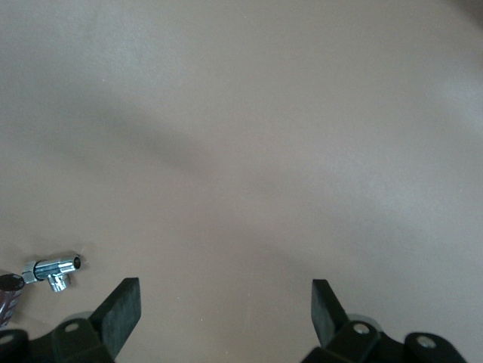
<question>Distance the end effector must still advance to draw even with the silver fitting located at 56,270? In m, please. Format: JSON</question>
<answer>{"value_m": 0.164}</answer>
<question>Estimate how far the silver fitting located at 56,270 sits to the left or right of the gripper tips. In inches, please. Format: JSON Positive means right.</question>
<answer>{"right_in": -8.1}</answer>
